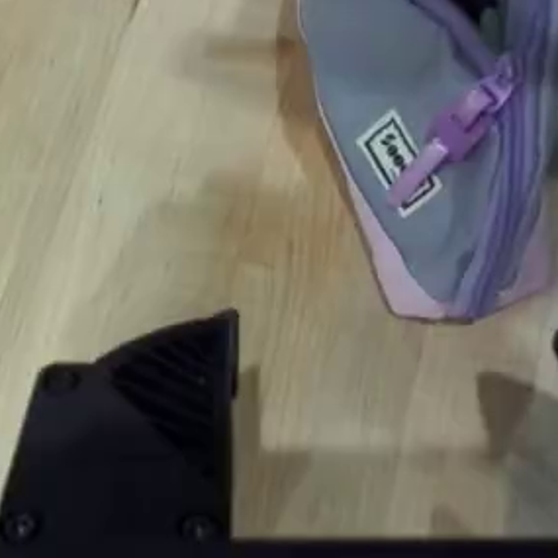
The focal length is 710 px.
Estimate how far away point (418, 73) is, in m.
0.274
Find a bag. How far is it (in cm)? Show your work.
Position in the image: (402, 71)
Opposite edges: (325, 128), (555, 128)
Apparent span = 555 − 325 = 230 px
Actual span ≈ 9.4 cm
Depth = focal length × actual span / apparent span = 710 × 9.4 / 230 = 29.0 cm
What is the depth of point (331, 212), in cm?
33.8
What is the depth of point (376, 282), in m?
0.326
